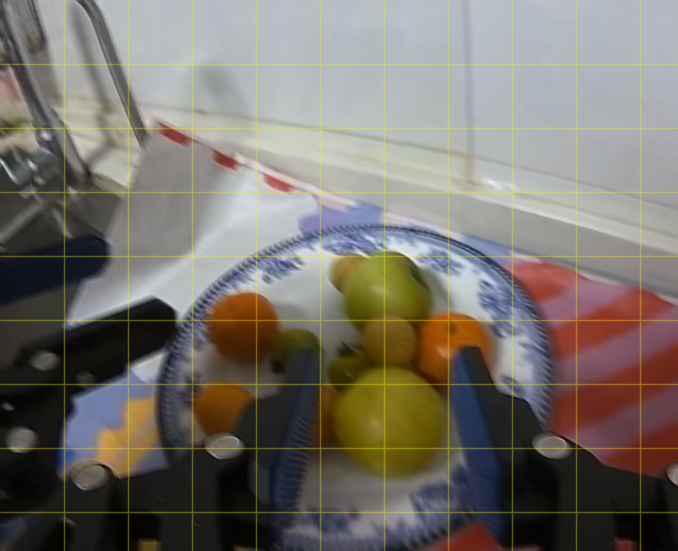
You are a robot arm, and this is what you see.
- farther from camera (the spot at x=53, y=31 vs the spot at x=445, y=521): spot at x=53, y=31
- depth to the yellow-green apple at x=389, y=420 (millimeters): 182
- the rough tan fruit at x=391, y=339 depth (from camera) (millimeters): 216
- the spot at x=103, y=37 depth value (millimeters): 260
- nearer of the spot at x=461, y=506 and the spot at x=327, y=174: spot at x=461, y=506
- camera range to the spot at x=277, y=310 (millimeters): 292
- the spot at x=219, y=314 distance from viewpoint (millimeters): 256
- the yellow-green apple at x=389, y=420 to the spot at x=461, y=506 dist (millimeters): 52
